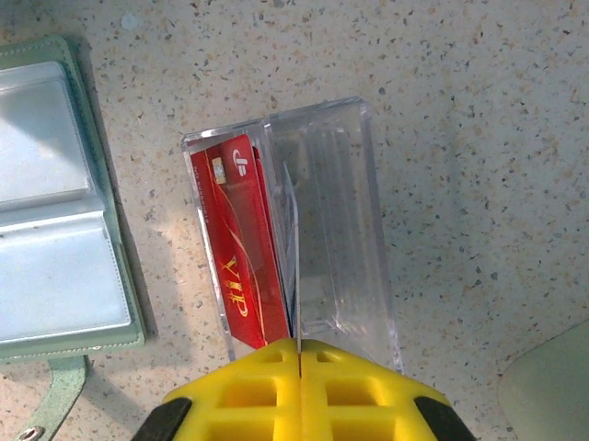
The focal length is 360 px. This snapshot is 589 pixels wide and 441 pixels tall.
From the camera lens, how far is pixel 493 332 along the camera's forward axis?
0.624 feet

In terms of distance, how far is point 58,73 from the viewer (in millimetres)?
165

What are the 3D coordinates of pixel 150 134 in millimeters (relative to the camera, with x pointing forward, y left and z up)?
(178, 72, 45)

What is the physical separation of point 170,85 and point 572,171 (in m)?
0.20

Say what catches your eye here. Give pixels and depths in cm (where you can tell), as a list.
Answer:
- shiny red card (242, 248): 15.6 cm
- rigid clear tray (341, 211)

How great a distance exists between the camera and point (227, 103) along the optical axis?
0.17 m

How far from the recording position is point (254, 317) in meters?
0.16

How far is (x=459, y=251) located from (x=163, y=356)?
6.68 inches

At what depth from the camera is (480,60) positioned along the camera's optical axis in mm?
166

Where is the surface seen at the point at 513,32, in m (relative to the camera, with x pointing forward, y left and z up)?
(0.163, -0.100, 0.088)

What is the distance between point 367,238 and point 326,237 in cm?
2.1

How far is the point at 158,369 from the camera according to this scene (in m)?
0.20

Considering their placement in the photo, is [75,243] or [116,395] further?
[116,395]

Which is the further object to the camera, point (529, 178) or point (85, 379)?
point (85, 379)

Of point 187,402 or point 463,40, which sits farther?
point 463,40

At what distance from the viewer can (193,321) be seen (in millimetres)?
196

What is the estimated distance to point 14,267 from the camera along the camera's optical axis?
18.6 cm

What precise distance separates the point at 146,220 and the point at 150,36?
0.09 m
